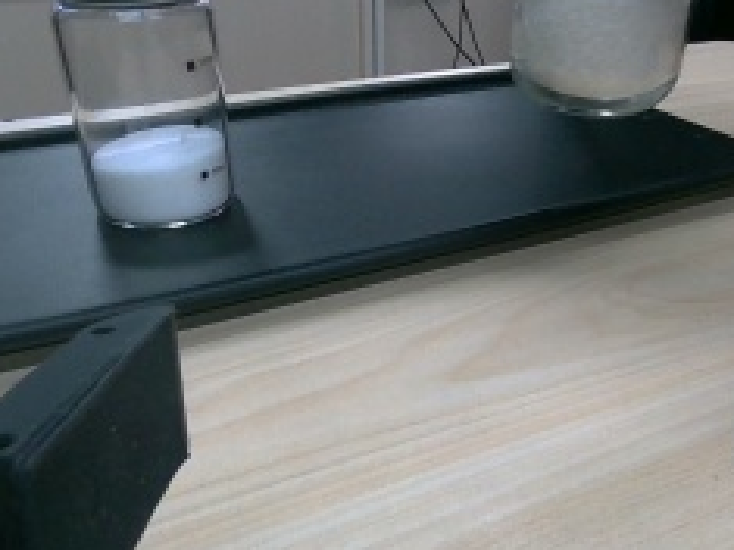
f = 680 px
The estimated depth of the surface at [482, 26] from the camera is 177.3 centimetres.
In camera coordinates, the surface at [732, 414] has a depth of 18.6 centimetres.
Seen from the camera, the surface at [520, 470] lies at a depth of 17.2 centimetres.
